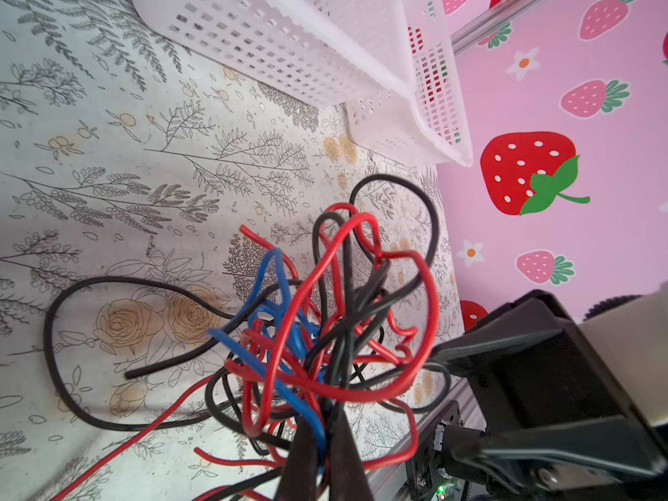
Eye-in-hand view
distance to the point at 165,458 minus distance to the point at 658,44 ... -14.4 inches.
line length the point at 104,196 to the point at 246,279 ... 4.1 inches.
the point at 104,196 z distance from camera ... 6.4 inches.
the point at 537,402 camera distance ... 6.3 inches.
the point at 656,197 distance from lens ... 20.2 inches.
